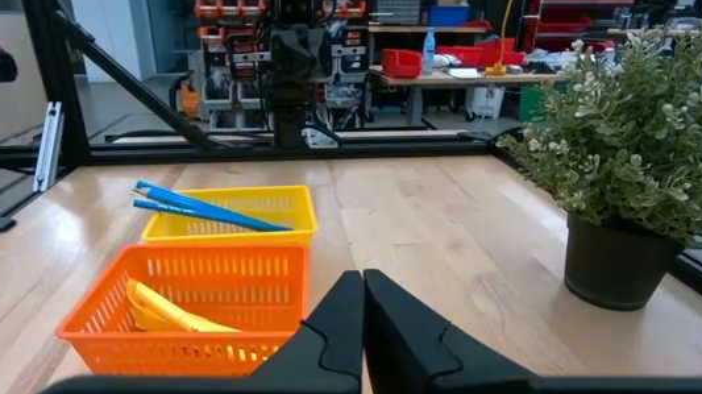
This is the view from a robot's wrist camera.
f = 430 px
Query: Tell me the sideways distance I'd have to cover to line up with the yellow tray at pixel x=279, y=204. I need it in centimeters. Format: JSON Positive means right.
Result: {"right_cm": -5.3}
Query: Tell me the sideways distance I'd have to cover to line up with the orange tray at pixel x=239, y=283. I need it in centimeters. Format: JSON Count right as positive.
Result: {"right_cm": -7.7}
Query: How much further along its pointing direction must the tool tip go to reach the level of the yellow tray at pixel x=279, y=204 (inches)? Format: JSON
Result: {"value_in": 13.3}
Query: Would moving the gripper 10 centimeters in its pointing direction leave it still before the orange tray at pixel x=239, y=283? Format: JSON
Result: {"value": true}
